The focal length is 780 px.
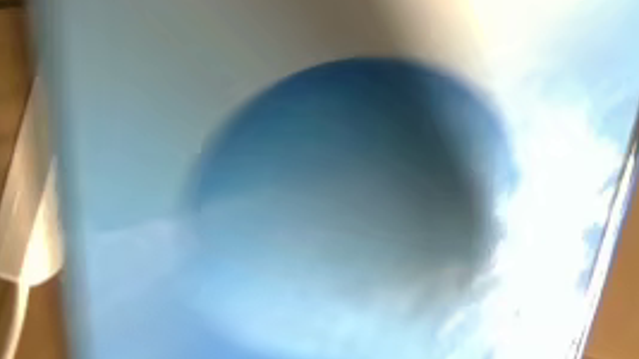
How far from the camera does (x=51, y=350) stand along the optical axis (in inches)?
21.10

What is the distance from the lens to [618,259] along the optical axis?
765mm

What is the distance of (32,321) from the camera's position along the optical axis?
1.616ft

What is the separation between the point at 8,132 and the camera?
0.415 meters

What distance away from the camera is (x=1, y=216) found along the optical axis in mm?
422

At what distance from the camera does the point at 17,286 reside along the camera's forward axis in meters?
0.463
